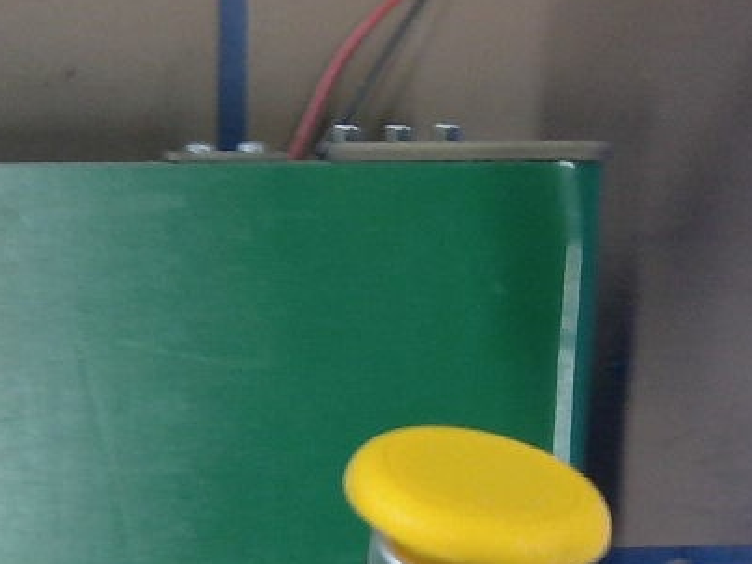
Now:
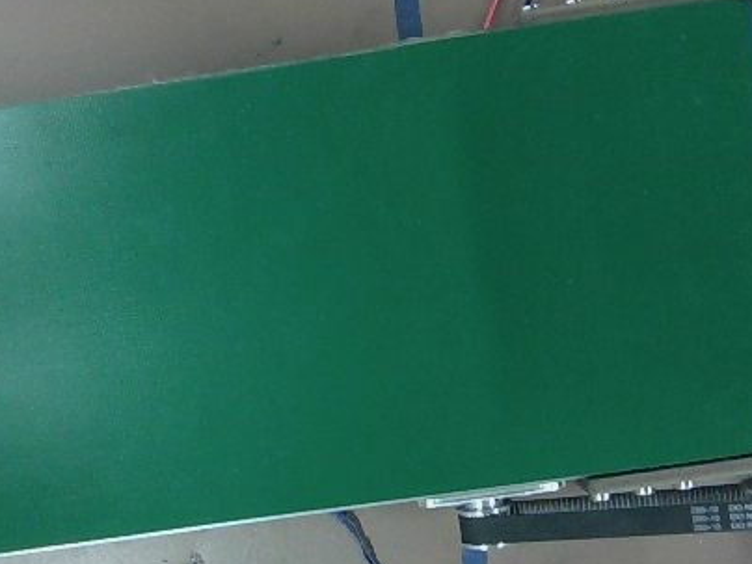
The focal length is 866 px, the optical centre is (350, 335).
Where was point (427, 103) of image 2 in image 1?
[205, 236]
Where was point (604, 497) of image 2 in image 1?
out of view
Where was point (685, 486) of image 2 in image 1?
out of view
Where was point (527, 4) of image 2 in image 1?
[369, 78]
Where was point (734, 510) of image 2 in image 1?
out of view
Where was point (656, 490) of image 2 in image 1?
out of view
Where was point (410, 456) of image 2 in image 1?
out of view
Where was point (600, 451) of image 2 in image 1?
out of view
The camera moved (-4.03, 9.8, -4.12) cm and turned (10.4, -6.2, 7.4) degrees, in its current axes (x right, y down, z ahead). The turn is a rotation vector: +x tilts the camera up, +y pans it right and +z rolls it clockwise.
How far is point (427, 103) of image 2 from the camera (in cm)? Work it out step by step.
Match in image 1: (205, 236)
Lens distortion: small
Without the rotation = (205, 236) rotated by (-10.4, 6.2, -7.4) degrees = (299, 407)
Shift in y = 407 - 103 = 304 px
Pixels from centre = 407 - 335 = 72 px
Depth = (focal length × move down - pixels from centre × move ahead) / shift = (866 × 9.8 - 72 × (-4.12)) / 304 = (8486.8 - (-296.64)) / 304 = 8783.44 / 304 = 28.9 cm
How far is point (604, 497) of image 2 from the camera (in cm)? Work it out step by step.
Match in image 1: out of view, so can't triangulate
Depth by eye ≈ 29.7 cm
